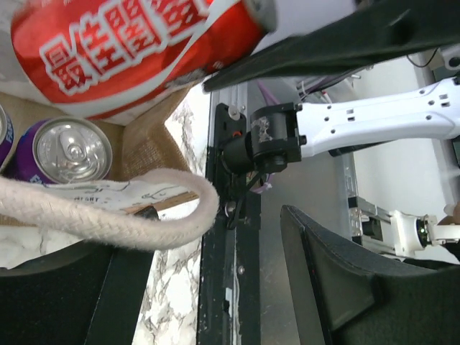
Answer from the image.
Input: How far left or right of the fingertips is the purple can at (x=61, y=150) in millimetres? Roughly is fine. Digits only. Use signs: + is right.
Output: -114
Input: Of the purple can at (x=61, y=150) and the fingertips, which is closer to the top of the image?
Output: the purple can at (x=61, y=150)
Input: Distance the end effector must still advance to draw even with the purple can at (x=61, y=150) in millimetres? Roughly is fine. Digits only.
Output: 61
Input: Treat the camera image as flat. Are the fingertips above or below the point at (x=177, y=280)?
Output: above
